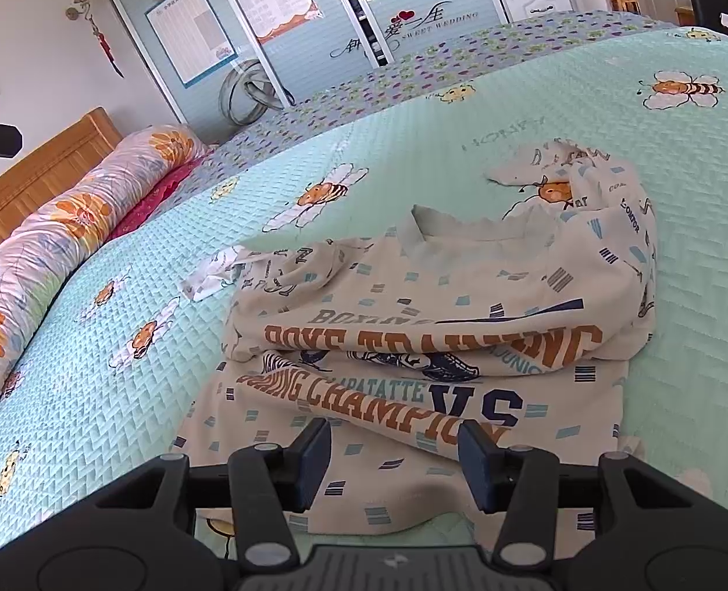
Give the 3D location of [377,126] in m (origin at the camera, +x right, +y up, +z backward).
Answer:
(0.022, 0.339, -0.826)

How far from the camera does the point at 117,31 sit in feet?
6.51

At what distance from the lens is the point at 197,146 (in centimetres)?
165.6

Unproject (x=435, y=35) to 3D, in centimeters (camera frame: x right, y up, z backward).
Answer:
(36.4, 144.7, -206.7)

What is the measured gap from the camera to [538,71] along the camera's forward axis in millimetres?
717

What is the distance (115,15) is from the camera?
1966 mm

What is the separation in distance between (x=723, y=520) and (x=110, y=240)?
1456 millimetres

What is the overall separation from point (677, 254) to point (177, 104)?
112.88 inches

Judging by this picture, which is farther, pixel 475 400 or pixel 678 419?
pixel 475 400

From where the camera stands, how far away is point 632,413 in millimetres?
190

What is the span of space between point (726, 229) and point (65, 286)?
138.2cm

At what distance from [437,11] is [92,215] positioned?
1.96 meters

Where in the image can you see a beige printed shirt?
(455,318)

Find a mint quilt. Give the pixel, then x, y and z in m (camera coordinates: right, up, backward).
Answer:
(717, 272), at (0.237, 0.021, -0.221)

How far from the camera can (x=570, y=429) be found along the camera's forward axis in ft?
0.65

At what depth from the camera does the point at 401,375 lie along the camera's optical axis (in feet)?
0.93

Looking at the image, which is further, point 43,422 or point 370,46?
point 370,46

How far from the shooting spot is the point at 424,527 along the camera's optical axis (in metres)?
0.20

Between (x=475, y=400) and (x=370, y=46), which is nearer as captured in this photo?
(x=475, y=400)
